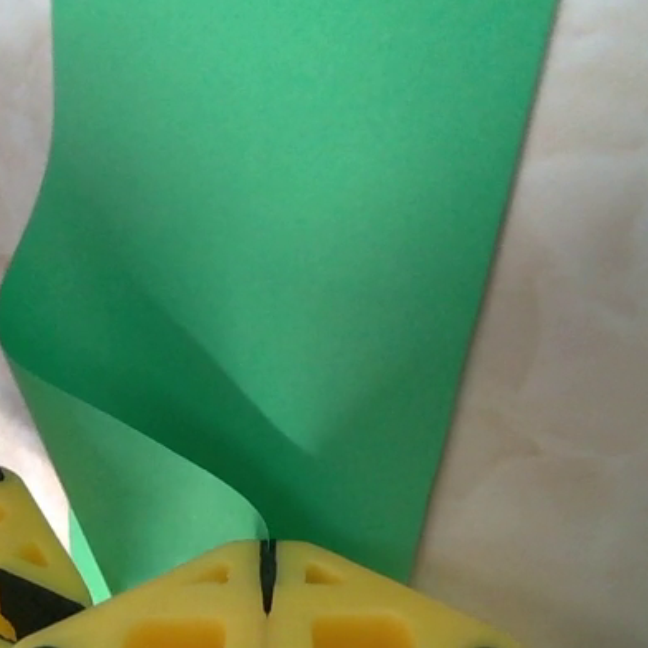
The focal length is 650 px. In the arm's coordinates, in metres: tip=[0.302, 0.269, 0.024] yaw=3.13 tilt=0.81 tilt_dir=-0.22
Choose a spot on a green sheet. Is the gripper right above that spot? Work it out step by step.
Green sheet: at (242, 290)
Going straight down, the gripper lands at: (325, 540)
Offset right in the picture ~ -0.017 m
Offset up in the picture ~ 0.037 m
Picture right, in the arm's axes = (cos(yaw), sin(yaw)) = (cos(3.13), sin(3.13)) = (-1.000, 0.012)
Picture up, in the arm's axes = (-sin(yaw), cos(yaw)) = (-0.012, -1.000)
Move = offset right * picture right + offset up * picture up = -0.017 * (-1.000, 0.012) + 0.037 * (-0.012, -1.000) = (0.017, -0.037) m
Goal = tip + move = (0.302, 0.269) + (0.017, -0.037) = (0.319, 0.232) m
Length of the move = sqrt(0.017**2 + (-0.037)**2) = 0.041 m
Lined up (within 0.02 m)? 0.041 >= 0.02, so no
